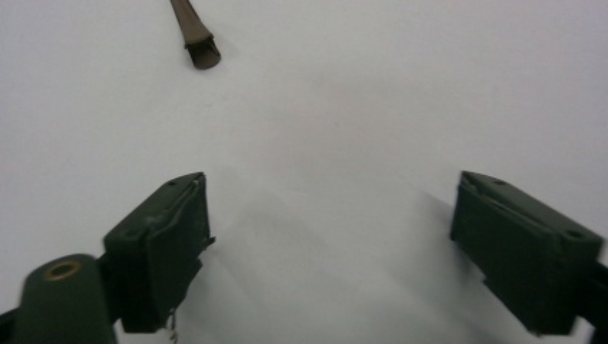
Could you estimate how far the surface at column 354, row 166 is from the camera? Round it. Maybe 12 cm.
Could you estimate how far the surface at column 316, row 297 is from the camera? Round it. The camera is 10 cm from the surface at column 316, row 297.
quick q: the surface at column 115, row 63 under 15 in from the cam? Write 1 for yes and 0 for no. 1
